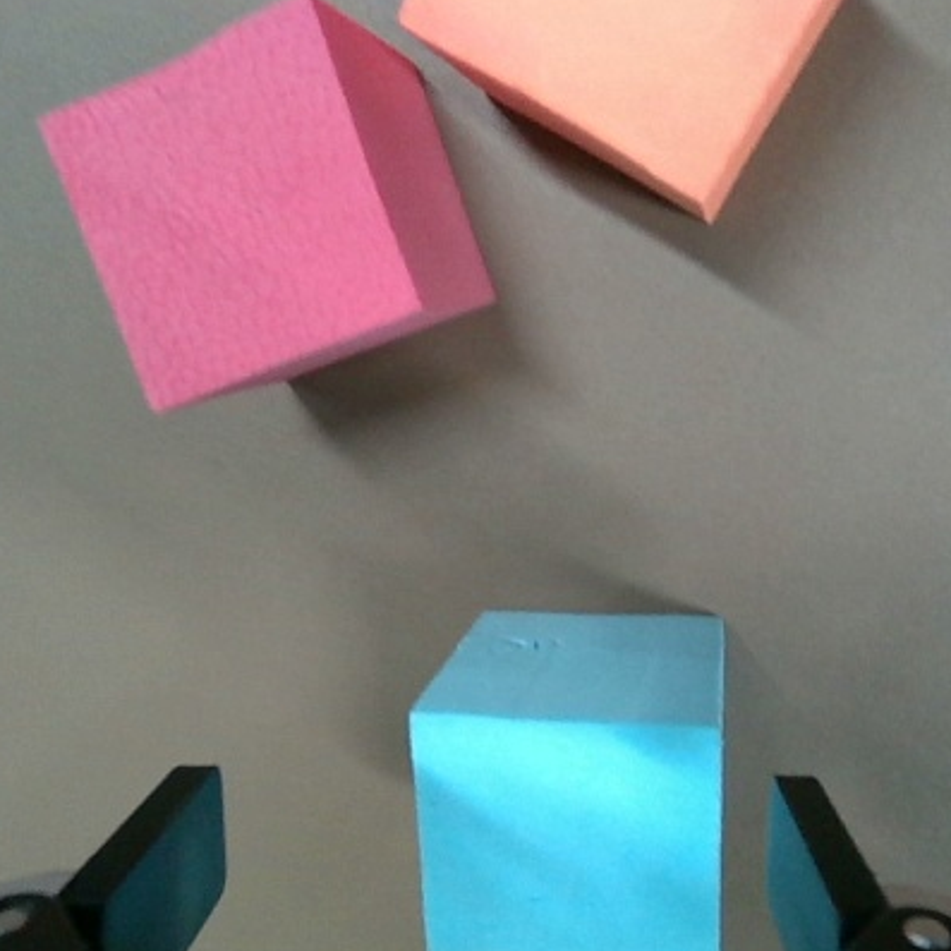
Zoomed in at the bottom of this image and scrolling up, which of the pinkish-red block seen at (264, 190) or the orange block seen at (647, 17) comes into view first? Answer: The pinkish-red block
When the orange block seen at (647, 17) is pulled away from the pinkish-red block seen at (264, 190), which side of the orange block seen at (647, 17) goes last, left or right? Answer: Left
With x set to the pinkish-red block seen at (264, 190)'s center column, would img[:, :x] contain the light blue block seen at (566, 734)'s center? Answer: No
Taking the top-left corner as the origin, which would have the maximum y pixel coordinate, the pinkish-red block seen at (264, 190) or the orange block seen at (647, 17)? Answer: The pinkish-red block
